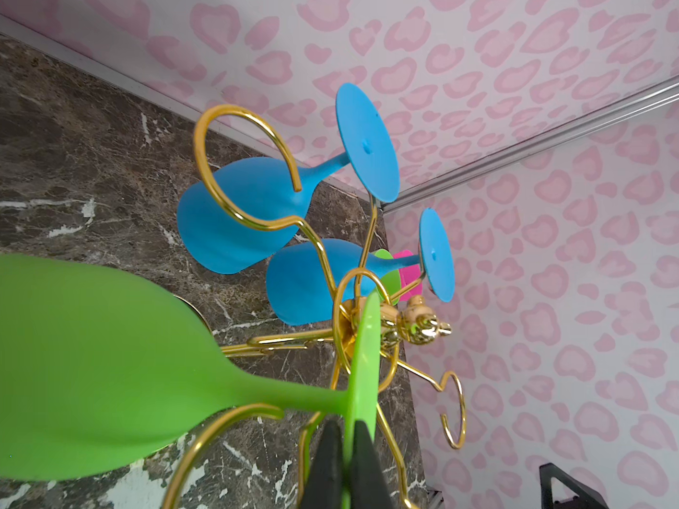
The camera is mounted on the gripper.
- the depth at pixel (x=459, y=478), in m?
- 0.802 m
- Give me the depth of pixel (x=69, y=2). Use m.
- 0.342 m
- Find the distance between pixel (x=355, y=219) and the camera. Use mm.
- 787 mm
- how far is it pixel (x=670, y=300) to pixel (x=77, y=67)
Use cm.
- 101.1 cm
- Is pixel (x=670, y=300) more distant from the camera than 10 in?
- yes
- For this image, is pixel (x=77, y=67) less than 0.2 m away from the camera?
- no
